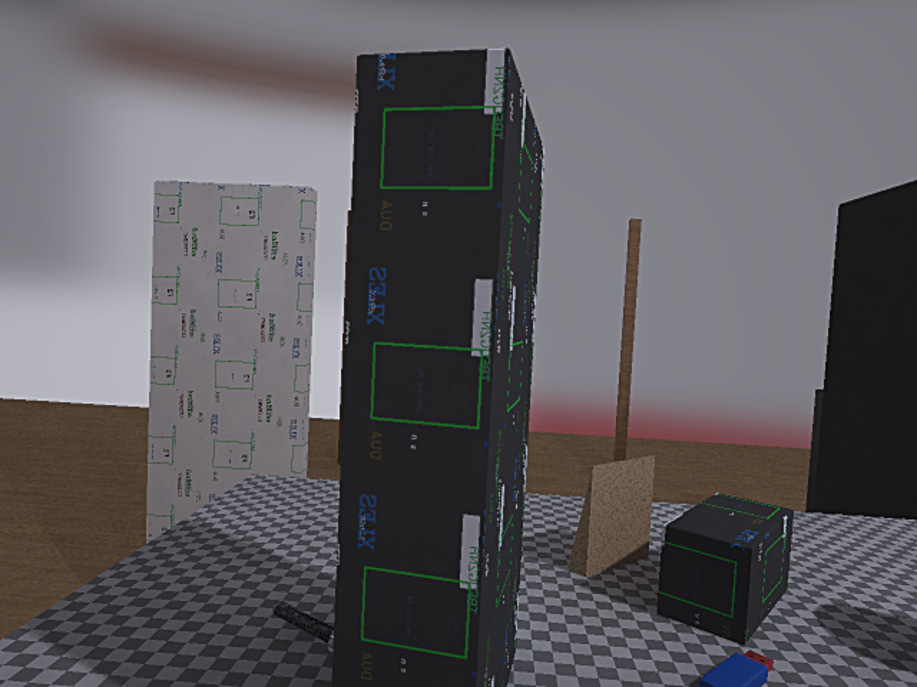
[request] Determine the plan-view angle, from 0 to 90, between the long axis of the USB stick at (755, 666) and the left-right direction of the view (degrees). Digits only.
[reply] 41
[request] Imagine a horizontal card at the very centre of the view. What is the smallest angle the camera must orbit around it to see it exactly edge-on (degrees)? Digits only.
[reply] 3
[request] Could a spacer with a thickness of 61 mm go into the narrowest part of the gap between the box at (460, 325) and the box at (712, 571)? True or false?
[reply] true
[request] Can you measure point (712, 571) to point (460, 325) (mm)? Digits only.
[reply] 245
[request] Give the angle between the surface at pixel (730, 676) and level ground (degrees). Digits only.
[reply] 0
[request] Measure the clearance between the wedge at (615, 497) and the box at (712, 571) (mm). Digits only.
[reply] 40
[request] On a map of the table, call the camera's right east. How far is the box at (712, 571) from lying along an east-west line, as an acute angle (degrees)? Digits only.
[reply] 50
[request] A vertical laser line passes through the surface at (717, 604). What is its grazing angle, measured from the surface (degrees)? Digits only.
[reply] 0
